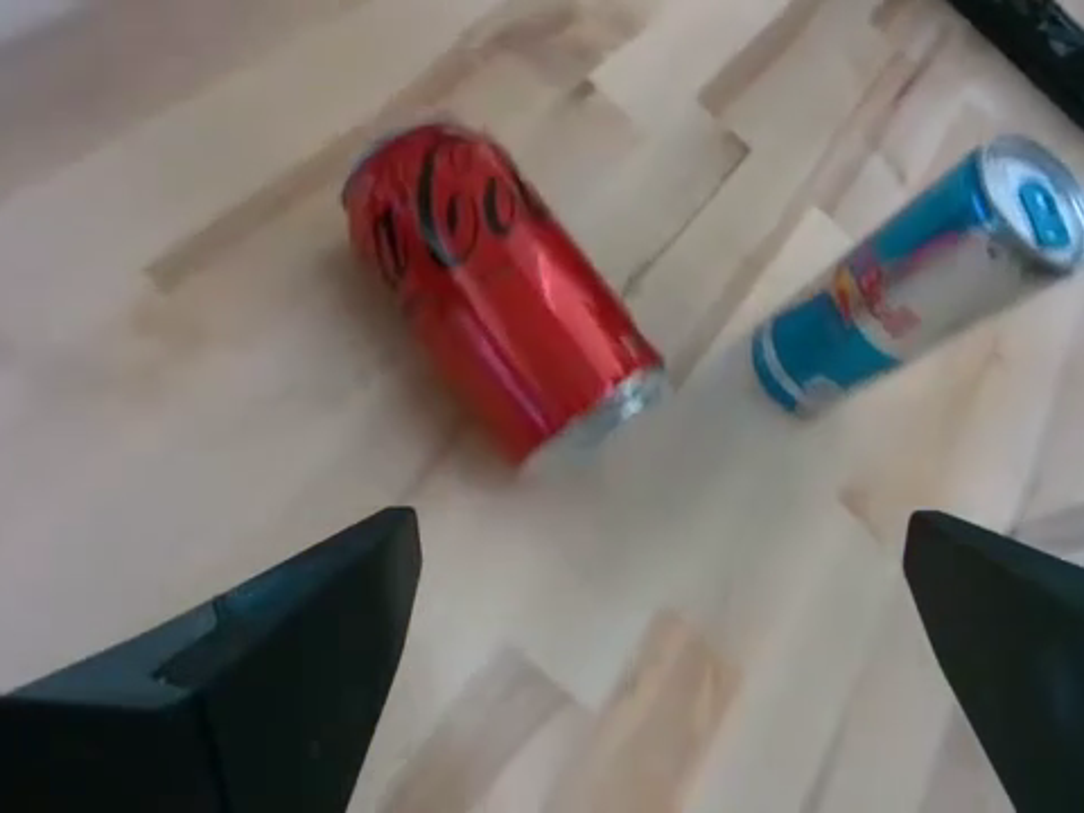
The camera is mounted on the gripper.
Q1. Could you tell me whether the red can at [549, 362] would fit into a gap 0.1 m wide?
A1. yes

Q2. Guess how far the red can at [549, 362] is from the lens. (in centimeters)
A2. 23.3 cm

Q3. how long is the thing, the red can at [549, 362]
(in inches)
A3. 4.9 in

